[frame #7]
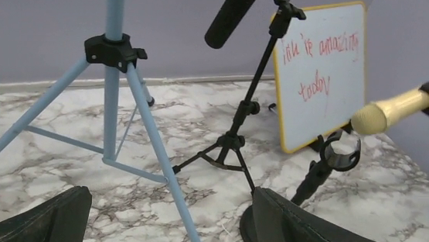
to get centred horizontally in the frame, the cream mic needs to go left.
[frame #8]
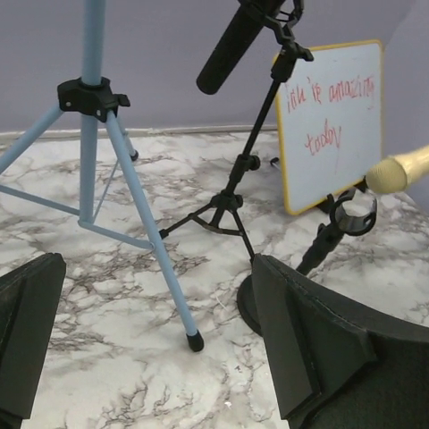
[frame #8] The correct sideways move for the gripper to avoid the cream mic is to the left.
